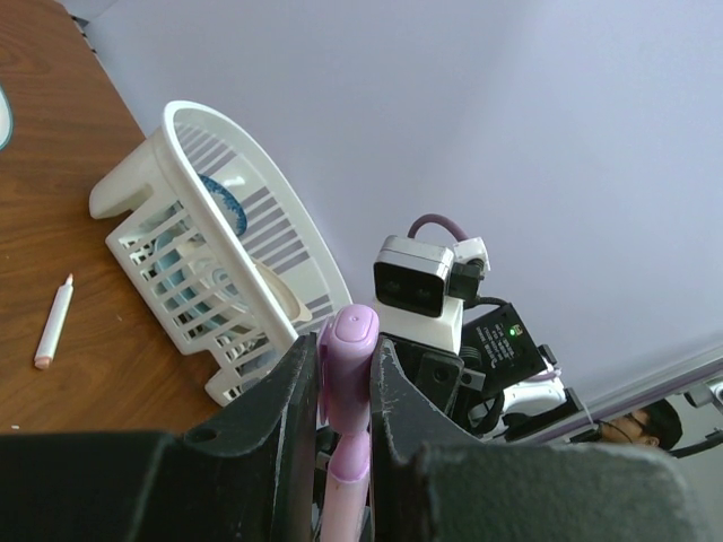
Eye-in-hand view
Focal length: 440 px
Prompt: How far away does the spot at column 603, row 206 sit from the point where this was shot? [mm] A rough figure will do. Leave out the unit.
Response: 687

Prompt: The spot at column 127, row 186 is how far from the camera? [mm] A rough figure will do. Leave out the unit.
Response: 489

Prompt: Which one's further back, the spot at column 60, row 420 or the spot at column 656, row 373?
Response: spot at column 656, row 373

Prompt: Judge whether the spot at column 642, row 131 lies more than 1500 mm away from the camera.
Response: no

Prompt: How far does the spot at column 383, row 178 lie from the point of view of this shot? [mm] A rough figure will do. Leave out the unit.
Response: 745

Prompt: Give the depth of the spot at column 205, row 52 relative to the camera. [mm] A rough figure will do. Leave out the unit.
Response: 751

